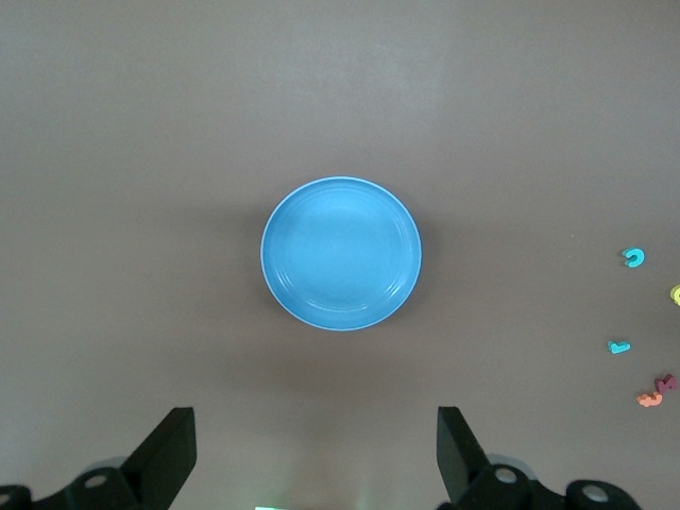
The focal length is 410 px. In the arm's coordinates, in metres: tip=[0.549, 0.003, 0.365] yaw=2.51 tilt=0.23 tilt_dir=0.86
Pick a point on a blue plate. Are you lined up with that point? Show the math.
Blue plate: pixel (341, 239)
Going straight down, the gripper lands at: (339, 217)
Gap right in the image ≈ 0.002 m
Gap up in the image ≈ -0.028 m
Image right, in the arm's axes = (cos(yaw), sin(yaw)) = (cos(2.51), sin(2.51)) = (-0.807, 0.590)
Image up, in the arm's axes = (-sin(yaw), cos(yaw)) = (-0.590, -0.807)
Move = gap right · image right + gap up · image up = 0.002 · (-0.807, 0.590) + (-0.028) · (-0.590, -0.807) = (0.015, 0.024) m
Target = tip + move = (0.549, 0.003) + (0.015, 0.024) = (0.564, 0.027) m
Distance to move = √(0.015² + 0.024²) = 0.028 m
Lined up (within 0.02 m)? 0.028 ≥ 0.02, so no
